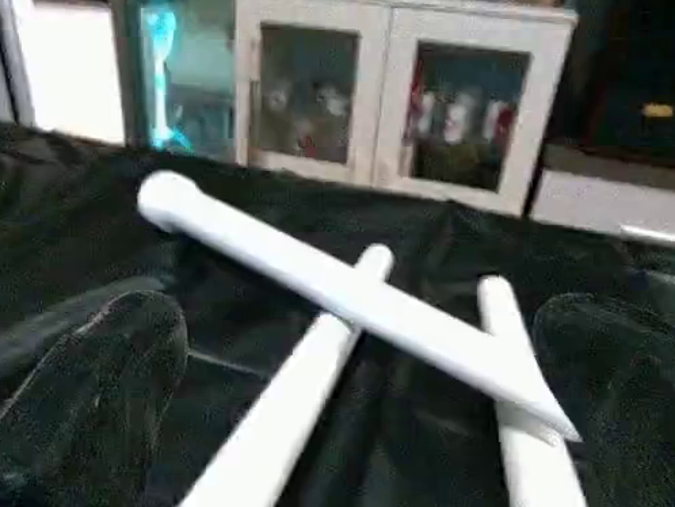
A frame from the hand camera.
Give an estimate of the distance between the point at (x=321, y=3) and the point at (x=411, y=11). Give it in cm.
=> 17.8 cm
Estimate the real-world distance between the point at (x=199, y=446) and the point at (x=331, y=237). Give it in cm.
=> 22.8 cm
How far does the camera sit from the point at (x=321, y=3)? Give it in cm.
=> 107.8 cm
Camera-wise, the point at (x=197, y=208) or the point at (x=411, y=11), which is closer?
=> the point at (x=197, y=208)
